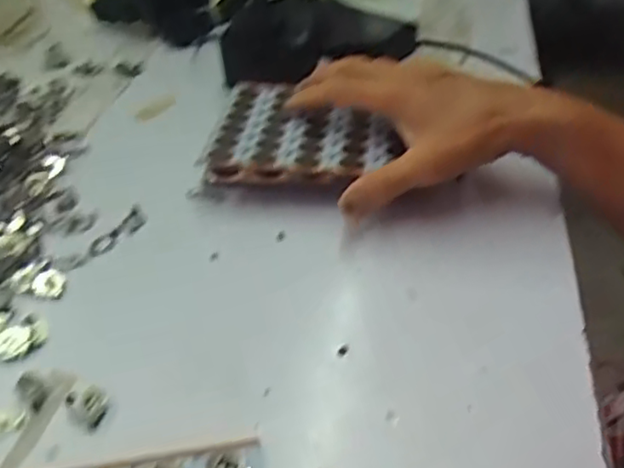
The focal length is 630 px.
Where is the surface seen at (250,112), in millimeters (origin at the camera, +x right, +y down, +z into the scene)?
(-46, -91, 469)

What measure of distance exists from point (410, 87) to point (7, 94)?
1.167 ft

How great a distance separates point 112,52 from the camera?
59.7cm

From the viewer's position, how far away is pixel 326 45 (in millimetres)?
553

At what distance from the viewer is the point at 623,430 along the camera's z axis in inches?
12.64

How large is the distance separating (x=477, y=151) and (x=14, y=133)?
1.135ft

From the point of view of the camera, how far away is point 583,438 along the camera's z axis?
0.992 ft

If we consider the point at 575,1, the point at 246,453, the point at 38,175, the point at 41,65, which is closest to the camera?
the point at 246,453

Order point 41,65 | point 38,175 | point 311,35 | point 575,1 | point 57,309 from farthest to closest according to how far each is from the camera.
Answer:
1. point 575,1
2. point 41,65
3. point 311,35
4. point 38,175
5. point 57,309

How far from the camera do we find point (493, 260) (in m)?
0.40

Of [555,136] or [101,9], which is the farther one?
[101,9]

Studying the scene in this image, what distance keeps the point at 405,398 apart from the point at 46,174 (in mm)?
302

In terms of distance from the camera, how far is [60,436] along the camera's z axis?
31.0cm

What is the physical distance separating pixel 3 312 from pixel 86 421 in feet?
0.31

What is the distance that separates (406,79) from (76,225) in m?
0.24

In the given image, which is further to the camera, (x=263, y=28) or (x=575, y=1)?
(x=575, y=1)

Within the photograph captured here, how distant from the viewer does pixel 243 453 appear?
0.29 meters

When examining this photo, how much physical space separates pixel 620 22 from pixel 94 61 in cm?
108.7

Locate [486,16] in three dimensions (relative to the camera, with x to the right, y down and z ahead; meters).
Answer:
(0.181, -0.225, 0.652)

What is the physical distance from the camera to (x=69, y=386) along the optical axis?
1.076 ft

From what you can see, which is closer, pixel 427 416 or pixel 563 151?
pixel 427 416

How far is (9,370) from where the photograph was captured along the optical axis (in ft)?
1.12

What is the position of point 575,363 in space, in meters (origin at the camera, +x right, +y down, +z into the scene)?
(0.138, 0.068, 0.334)
